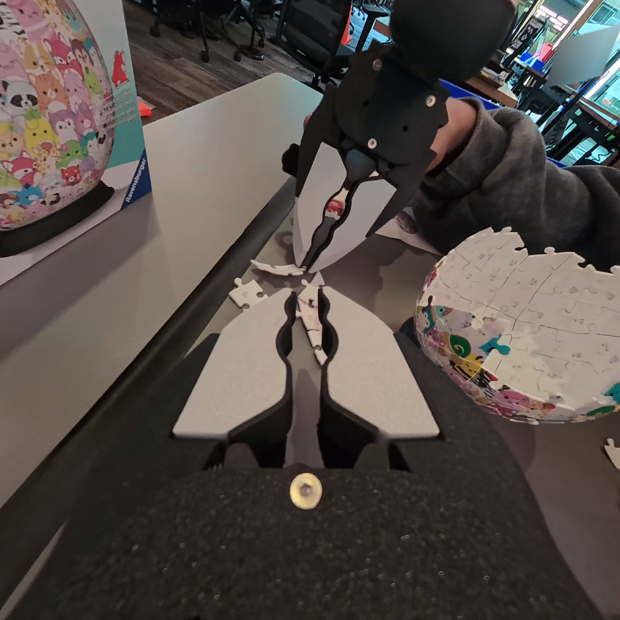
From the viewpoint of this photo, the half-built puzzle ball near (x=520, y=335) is 22 cm away.
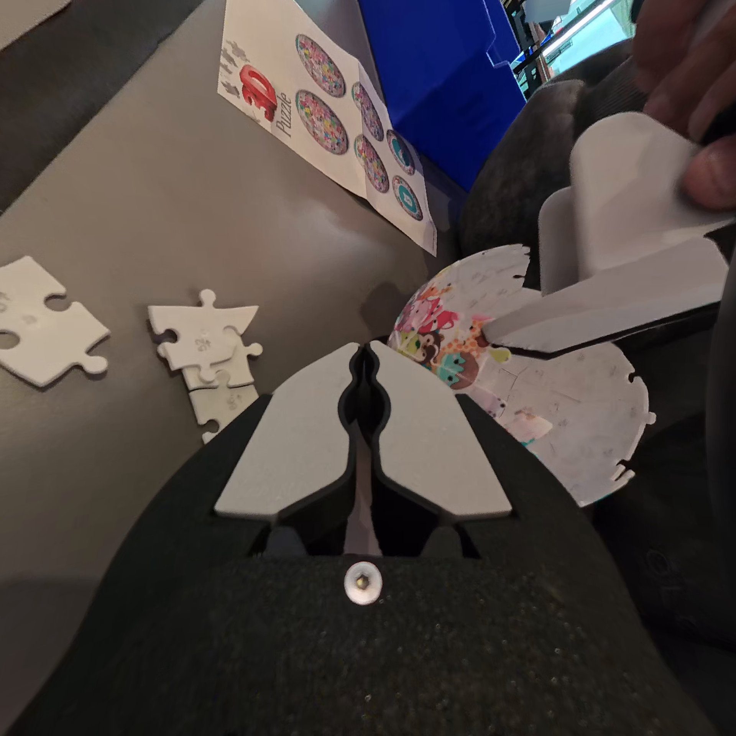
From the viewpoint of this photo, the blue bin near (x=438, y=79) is 27 cm away.
